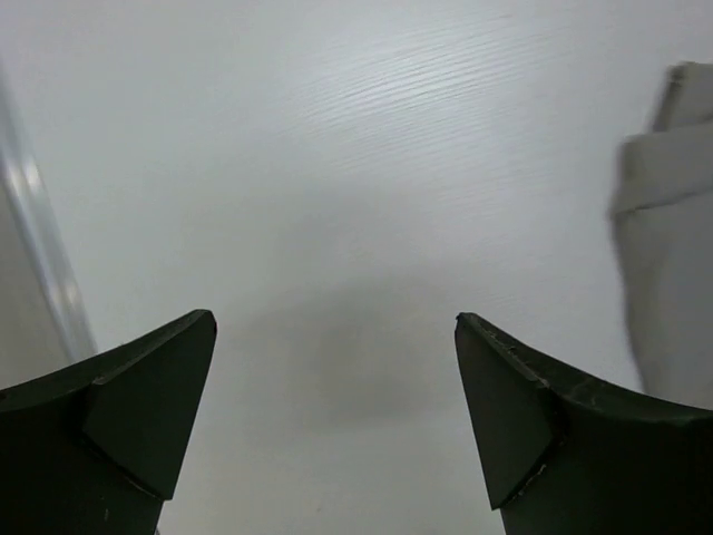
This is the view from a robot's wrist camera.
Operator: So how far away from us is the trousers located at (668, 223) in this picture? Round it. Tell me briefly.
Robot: The trousers located at (668, 223) sit 33 centimetres from the camera.
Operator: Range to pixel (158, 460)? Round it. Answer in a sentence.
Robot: Seen from the camera, pixel (158, 460) lies at a depth of 11 centimetres.
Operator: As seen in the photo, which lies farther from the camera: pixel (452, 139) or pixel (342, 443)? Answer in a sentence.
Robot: Measured from the camera, the farther of pixel (452, 139) and pixel (342, 443) is pixel (342, 443).
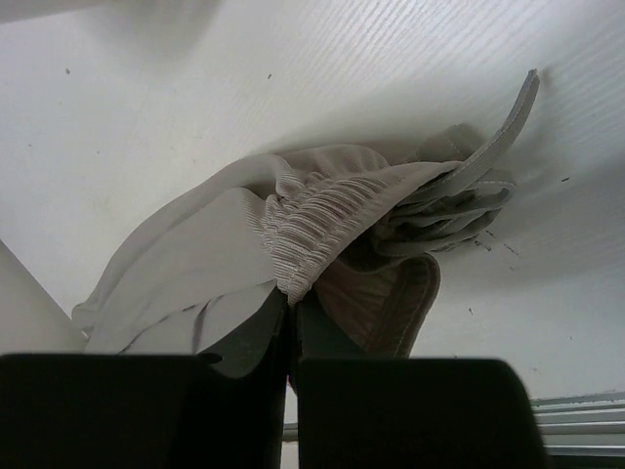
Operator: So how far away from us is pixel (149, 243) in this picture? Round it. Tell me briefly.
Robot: Pixel (149, 243) sits 43 centimetres from the camera.
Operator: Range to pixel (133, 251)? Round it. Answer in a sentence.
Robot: Seen from the camera, pixel (133, 251) lies at a depth of 46 centimetres.
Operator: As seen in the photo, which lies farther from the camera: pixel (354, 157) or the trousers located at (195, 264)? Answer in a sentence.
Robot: Measured from the camera, the farther of pixel (354, 157) and the trousers located at (195, 264) is the trousers located at (195, 264).
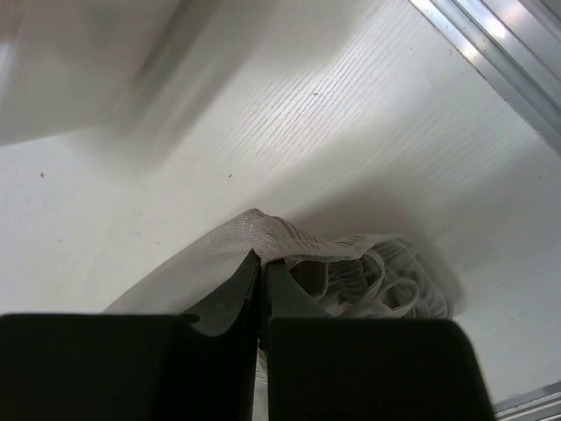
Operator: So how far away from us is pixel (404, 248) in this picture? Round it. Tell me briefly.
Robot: Pixel (404, 248) sits 26 centimetres from the camera.
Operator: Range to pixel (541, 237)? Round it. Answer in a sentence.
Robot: Seen from the camera, pixel (541, 237) lies at a depth of 23 centimetres.
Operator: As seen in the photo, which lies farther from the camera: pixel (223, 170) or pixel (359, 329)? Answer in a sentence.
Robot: Measured from the camera, the farther of pixel (223, 170) and pixel (359, 329) is pixel (223, 170).
